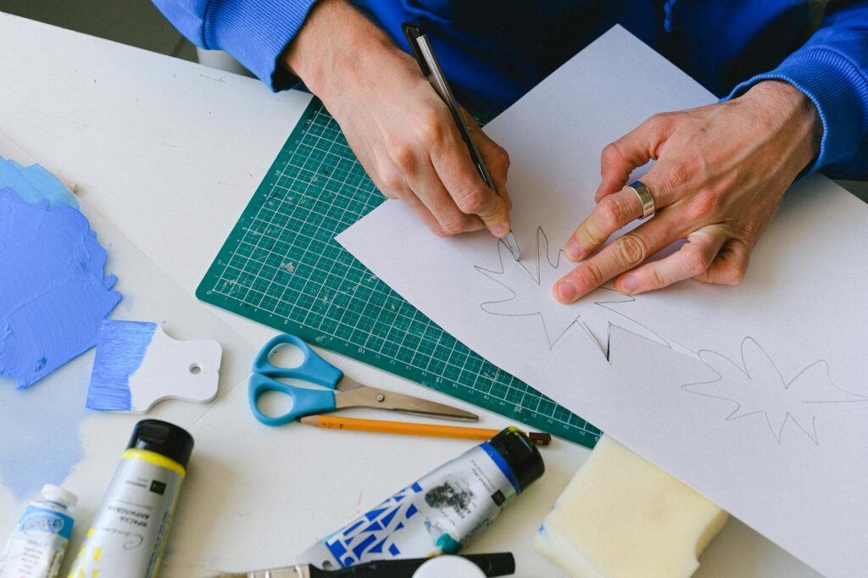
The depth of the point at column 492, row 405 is 70.4 centimeters.
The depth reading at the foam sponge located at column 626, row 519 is 63.6 centimeters.
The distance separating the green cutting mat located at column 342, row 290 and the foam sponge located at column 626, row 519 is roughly 25.5 centimeters.
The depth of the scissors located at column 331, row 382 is 69.9 centimeters.
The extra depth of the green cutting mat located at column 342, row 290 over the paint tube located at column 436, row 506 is 10.3 centimeters.
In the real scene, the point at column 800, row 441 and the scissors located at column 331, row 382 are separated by 30.9 centimeters, point to point.
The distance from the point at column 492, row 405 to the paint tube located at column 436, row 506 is 9.2 centimeters.
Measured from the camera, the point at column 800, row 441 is 67.4 centimeters away.
